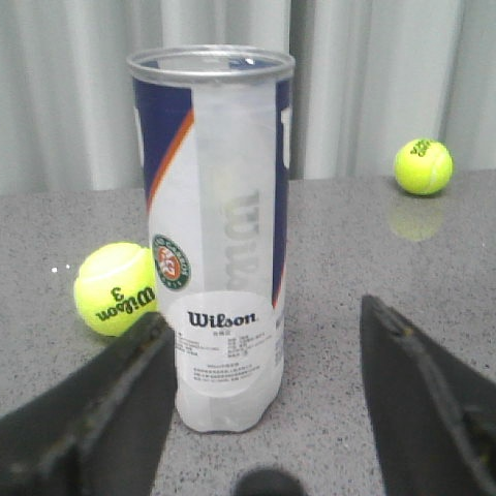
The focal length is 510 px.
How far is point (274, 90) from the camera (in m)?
0.21
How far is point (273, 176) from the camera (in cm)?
23.4
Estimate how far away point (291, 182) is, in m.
0.65
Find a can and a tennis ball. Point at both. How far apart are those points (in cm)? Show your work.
Can: at (213, 102), depth ≈ 20.7 cm
Tennis ball: at (424, 162), depth ≈ 58.2 cm
Difference across the image ≈ 20.4 cm
Depth difference = 58.2 - 20.7 = 37.5 cm
Straight-line distance = sqrt(difference across the image^2 + depth difference^2) = sqrt(20.4^2 + 37.5^2) = 42.7 cm
